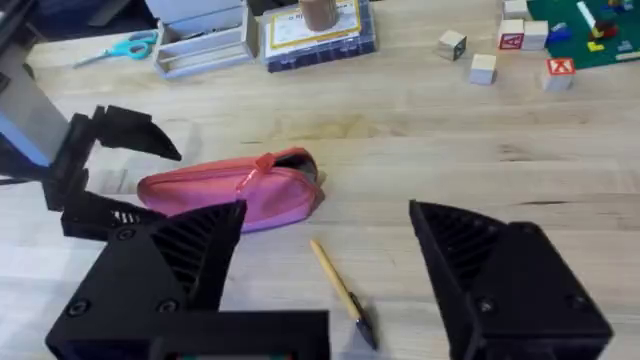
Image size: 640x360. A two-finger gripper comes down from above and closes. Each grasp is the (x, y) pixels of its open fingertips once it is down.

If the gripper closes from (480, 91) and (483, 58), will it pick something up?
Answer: Yes

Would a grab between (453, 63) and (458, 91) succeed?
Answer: No

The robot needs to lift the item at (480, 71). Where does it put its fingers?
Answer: [[463, 72], [500, 75]]

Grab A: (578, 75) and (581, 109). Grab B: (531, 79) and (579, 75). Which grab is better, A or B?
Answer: B

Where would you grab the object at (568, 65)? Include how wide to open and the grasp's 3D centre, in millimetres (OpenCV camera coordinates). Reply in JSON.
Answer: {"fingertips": [[533, 80], [577, 78]], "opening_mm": 53, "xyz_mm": [315, -131, 499]}

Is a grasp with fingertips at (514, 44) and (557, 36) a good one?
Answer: No

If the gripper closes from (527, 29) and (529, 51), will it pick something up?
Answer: Yes

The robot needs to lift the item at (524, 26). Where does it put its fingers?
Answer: [[488, 40], [550, 34]]

